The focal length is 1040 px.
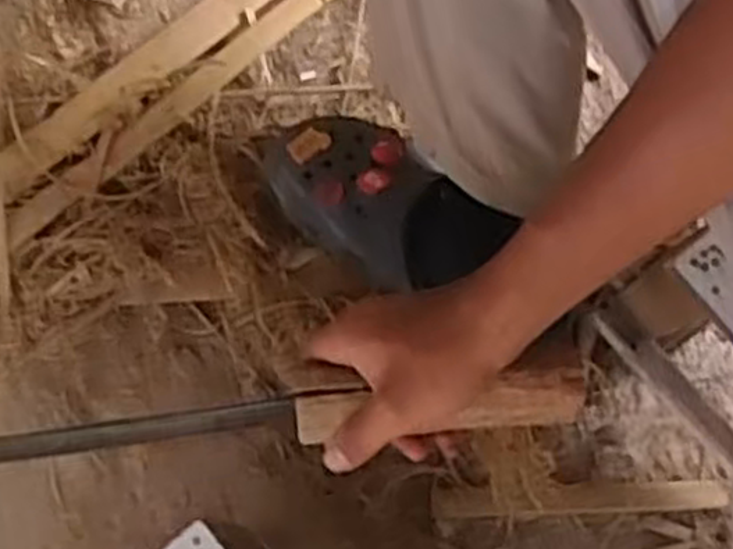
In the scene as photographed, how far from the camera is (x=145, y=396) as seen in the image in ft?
2.51

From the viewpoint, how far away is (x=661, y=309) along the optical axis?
66.2 cm

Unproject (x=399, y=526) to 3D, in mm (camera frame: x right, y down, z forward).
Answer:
(24, 179, 748)

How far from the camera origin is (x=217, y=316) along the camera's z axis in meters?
0.77

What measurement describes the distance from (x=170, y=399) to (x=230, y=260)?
0.11m

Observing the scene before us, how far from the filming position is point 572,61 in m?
0.59

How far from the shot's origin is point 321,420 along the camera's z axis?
54.1 cm

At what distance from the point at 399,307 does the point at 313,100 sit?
34.3 cm

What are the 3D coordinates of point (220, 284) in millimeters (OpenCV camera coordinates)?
(-106, 7, 761)

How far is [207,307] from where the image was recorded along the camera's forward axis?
2.514ft

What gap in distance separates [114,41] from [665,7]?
0.46 m

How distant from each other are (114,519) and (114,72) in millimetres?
328

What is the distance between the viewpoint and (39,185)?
30.66 inches

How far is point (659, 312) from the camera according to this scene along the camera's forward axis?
66.3 cm

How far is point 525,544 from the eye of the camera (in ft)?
2.37

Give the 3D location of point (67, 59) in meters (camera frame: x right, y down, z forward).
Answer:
(-0.231, -0.167, 0.804)
